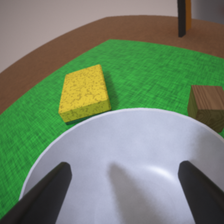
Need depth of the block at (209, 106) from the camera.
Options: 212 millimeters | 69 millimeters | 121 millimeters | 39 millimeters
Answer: 121 millimeters
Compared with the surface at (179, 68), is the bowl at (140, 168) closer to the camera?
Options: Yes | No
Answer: Yes
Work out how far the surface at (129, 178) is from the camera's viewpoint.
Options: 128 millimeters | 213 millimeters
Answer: 128 millimeters
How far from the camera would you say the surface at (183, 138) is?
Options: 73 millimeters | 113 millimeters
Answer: 113 millimeters
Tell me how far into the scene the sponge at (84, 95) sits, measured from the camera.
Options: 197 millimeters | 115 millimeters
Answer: 197 millimeters
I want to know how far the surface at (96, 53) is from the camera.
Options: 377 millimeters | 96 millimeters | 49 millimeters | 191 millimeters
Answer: 377 millimeters
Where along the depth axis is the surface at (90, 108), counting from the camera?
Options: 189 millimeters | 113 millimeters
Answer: 189 millimeters
